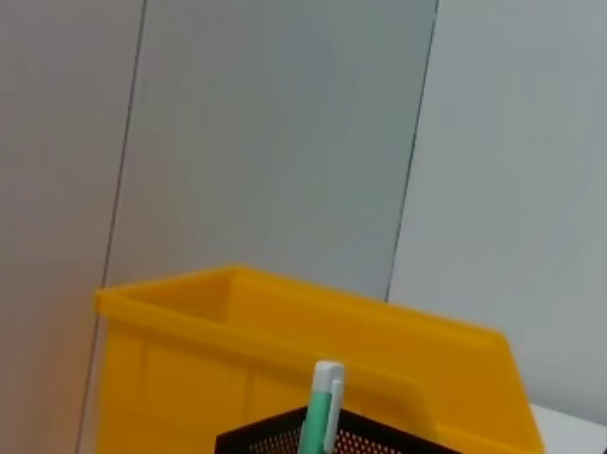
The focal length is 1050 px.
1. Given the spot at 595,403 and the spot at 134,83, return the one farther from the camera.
the spot at 595,403
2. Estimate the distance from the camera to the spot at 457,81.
93.2 centimeters
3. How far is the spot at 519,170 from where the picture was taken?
91.5 centimeters
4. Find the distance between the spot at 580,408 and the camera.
91.2 centimeters
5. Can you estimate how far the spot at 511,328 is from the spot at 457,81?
22.6 centimeters
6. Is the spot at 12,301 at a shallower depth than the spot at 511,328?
yes
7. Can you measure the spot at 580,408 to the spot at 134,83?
51.7 centimeters
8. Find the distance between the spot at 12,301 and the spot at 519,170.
50.0 centimeters
